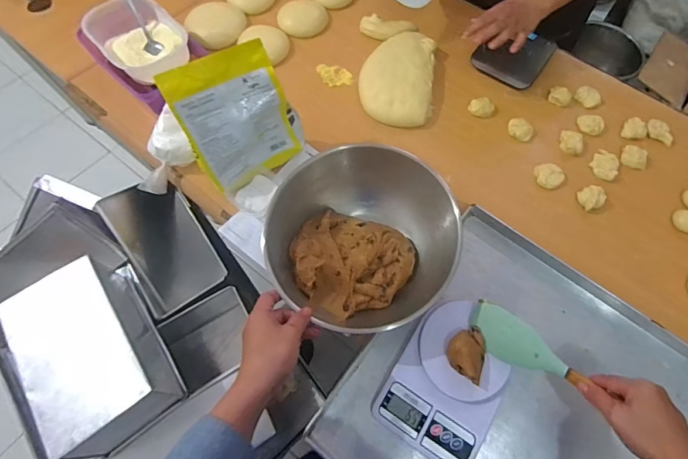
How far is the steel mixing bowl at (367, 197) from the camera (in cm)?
58.3
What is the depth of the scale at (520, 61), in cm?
85.9
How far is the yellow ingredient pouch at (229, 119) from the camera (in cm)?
62.5
